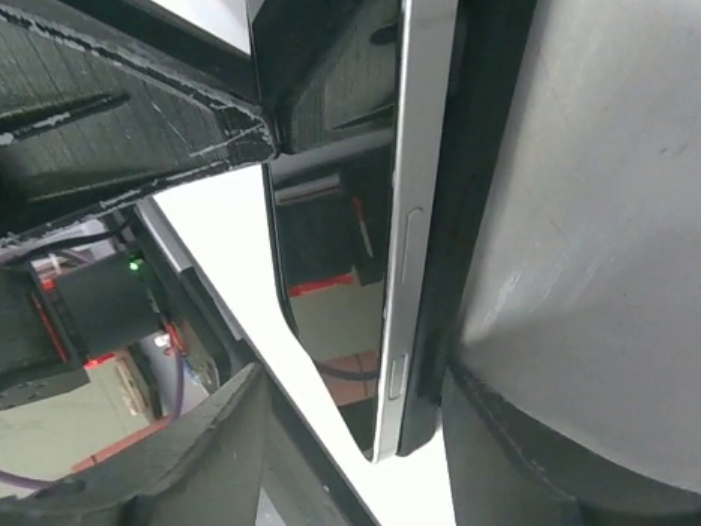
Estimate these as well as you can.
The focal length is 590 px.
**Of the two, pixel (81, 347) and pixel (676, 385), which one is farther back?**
pixel (81, 347)

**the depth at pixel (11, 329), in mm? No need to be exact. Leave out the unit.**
334

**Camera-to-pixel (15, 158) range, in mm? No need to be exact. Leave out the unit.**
138

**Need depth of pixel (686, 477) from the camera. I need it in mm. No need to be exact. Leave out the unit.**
100

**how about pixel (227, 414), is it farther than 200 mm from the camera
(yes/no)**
No

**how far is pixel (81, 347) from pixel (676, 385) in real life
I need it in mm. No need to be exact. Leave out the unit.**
356

